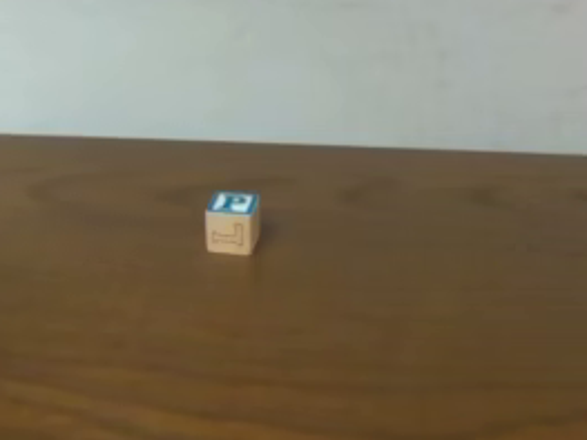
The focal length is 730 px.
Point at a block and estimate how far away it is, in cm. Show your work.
Position in the image: (233, 213)
Endpoints: (233, 193), (233, 253)
Size in the image = 253 − 193 = 60 px
True size ≈ 3.9 cm
Distance = focal length × true size ÷ size in the image = 730 × 3.9 ÷ 60 = 47.5 cm
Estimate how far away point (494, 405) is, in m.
0.346
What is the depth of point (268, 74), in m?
0.627
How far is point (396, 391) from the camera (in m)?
0.357
